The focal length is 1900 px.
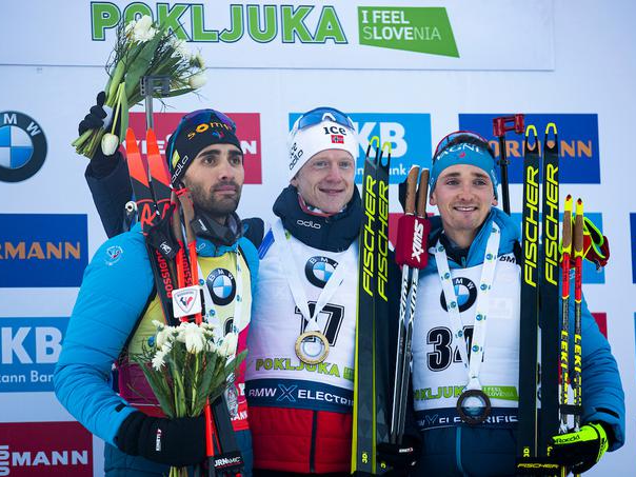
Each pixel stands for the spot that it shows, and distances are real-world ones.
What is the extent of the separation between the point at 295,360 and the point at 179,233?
796mm

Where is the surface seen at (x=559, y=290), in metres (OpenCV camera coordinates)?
(0.90, 0.19, 7.08)

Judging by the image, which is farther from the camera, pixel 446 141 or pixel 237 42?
pixel 237 42

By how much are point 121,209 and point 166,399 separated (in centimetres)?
208

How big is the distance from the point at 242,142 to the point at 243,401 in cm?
255

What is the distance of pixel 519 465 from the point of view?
6.70 meters

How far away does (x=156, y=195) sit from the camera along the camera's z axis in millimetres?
6751

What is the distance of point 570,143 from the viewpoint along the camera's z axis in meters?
9.55

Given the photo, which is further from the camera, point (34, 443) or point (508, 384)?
point (34, 443)

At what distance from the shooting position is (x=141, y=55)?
24.6 feet

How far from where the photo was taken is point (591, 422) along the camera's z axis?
6.90 meters

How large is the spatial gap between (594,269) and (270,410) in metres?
2.85

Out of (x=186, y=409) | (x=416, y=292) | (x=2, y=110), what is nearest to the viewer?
(x=186, y=409)

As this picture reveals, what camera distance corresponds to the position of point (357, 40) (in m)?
9.29

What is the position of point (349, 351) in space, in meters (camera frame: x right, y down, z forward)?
(0.12, 0.43, 7.25)

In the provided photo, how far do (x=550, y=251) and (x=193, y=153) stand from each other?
139 centimetres

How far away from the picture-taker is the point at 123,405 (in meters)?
6.14

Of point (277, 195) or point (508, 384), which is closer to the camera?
point (508, 384)

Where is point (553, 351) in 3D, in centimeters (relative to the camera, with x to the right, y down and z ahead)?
(86, 41, 692)

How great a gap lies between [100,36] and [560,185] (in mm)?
2419

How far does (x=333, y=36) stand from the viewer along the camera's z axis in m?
9.25

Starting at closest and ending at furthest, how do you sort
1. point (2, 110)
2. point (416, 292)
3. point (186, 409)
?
point (186, 409) → point (416, 292) → point (2, 110)

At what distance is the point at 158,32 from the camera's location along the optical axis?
7.58 meters
